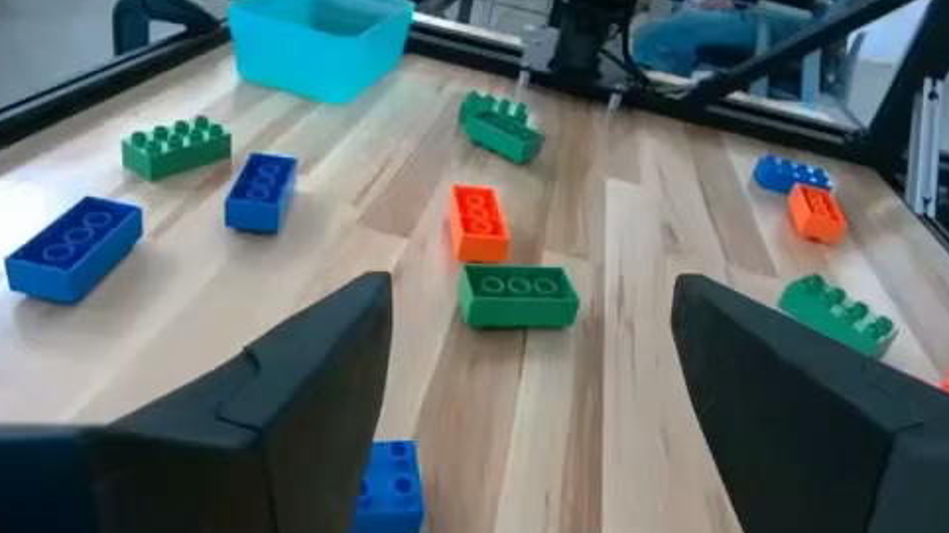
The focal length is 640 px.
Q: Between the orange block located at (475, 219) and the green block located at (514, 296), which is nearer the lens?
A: The green block is closer to the camera.
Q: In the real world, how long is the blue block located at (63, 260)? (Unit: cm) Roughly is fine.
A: Estimated 7 centimeters.
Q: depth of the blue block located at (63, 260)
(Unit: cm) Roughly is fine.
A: The camera is 31 centimeters from the blue block located at (63, 260).
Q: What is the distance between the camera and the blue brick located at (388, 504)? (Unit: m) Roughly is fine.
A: About 0.24 meters.
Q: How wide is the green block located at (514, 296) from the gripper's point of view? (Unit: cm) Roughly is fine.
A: Somewhere near 4 centimeters.
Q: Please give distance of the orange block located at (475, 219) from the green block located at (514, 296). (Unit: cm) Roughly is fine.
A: I get 8 centimeters.
